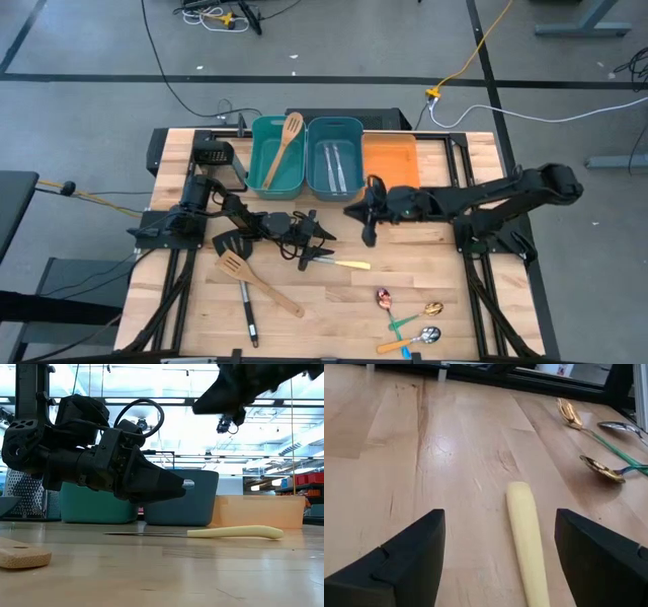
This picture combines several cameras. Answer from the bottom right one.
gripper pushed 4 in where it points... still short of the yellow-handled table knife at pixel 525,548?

No.

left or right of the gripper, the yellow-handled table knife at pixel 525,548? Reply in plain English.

To grasp the yellow-handled table knife at pixel 525,548, the jaws have to slide right.

